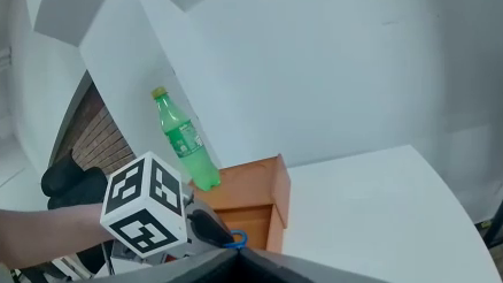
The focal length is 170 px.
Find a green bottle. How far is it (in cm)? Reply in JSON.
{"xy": [185, 139], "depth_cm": 33.1}
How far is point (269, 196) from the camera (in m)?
0.283
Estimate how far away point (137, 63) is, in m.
0.430
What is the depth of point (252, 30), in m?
0.450
